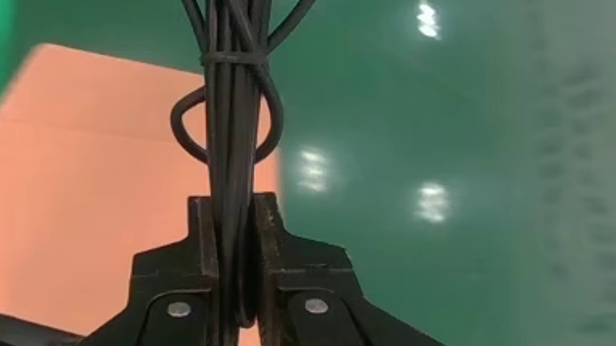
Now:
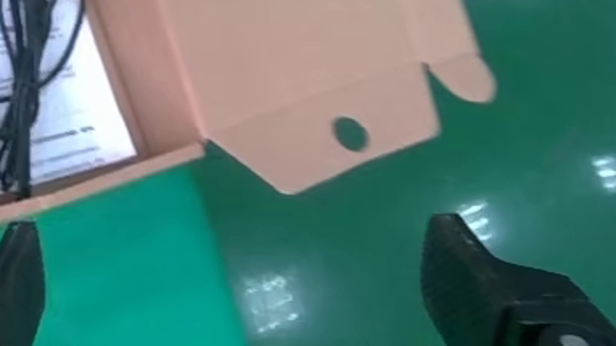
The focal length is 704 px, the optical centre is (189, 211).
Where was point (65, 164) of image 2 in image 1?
out of view
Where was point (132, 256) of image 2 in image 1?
out of view
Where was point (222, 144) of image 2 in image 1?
out of view
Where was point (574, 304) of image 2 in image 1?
on the gripper
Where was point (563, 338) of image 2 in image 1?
on the gripper
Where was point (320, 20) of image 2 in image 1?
out of view
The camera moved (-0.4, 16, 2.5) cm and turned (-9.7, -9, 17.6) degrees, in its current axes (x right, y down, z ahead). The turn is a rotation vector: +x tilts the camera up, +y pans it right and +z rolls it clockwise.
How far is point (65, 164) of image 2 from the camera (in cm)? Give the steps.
Match in image 1: out of view, so can't triangulate
Depth by eye ≈ 38.0 cm
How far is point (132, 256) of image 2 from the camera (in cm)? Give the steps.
Match in image 1: out of view, so can't triangulate
Depth by eye ≈ 39.6 cm
